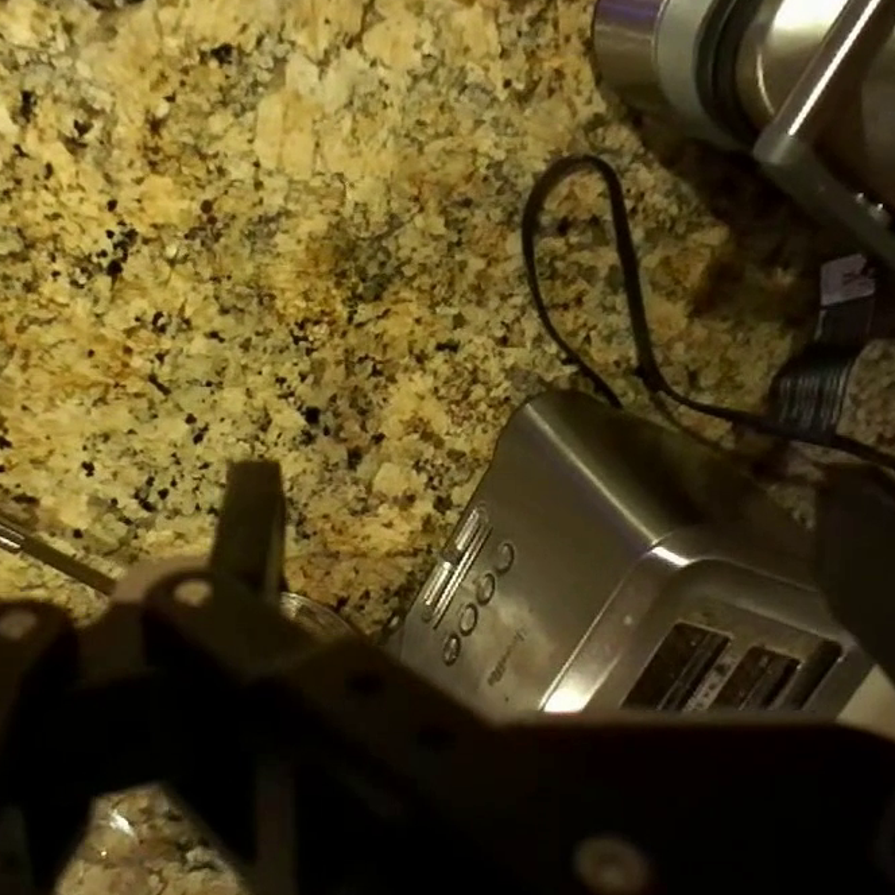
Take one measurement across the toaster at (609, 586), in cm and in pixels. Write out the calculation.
Physical size ≈ 24.7 cm
Edge pixels: (466, 508), (836, 711)
Size in the image = √((836 - 466)² + (711 - 508)²) = 422 px
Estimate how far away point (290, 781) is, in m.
0.096
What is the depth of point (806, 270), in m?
0.679
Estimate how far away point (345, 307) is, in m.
0.609
